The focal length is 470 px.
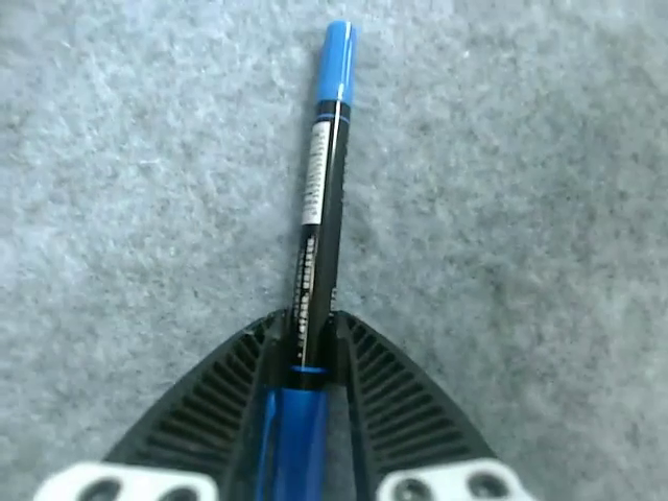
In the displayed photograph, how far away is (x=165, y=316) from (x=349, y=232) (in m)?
0.060

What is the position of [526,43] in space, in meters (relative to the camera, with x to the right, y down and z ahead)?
(0.068, -0.078, 0.177)

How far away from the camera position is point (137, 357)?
0.436 feet

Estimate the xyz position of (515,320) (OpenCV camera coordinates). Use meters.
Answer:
(0.055, 0.022, 0.152)

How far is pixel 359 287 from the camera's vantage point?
146 millimetres

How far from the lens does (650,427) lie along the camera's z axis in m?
0.152

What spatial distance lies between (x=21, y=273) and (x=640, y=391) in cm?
19.3

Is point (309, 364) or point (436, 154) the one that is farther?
point (436, 154)

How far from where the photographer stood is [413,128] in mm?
160

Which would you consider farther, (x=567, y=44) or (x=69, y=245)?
(x=567, y=44)

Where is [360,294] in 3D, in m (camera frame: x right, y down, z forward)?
(0.005, 0.014, 0.146)

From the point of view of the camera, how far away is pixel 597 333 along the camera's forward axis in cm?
15.6

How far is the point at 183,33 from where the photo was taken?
6.06 inches

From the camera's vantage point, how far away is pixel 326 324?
12.8 cm

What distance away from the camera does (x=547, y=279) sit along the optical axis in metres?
0.157

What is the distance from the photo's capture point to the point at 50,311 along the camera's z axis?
0.132 metres

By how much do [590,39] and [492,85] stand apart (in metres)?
0.048

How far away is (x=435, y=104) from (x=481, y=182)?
3.1cm

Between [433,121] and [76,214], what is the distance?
4.59 inches

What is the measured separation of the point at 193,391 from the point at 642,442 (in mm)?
141

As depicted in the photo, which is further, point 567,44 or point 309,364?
point 567,44
